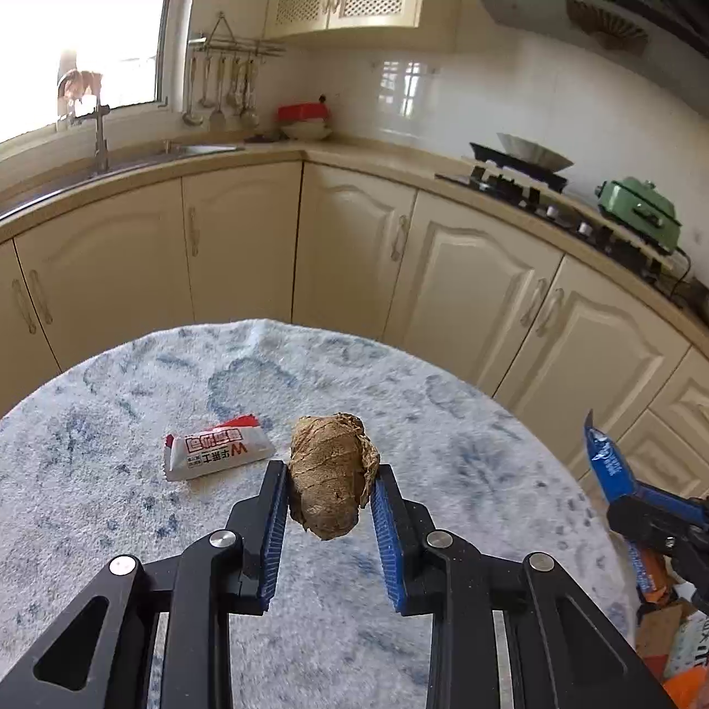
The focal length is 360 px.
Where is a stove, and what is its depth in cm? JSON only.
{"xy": [520, 177], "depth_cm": 67.5}
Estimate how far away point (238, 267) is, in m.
0.98
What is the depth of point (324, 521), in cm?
10.3
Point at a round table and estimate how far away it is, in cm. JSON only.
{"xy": [50, 498], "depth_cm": 17.4}
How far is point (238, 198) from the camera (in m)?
0.84
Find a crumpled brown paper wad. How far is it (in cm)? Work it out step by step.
Position in the image: (330, 476)
Edge pixels: (290, 476), (375, 476)
Size in the image = 375 - 290 = 85 px
True size ≈ 2.7 cm
Distance = focal length * true size / size in the image = 360 * 2.7 / 85 = 11.4 cm
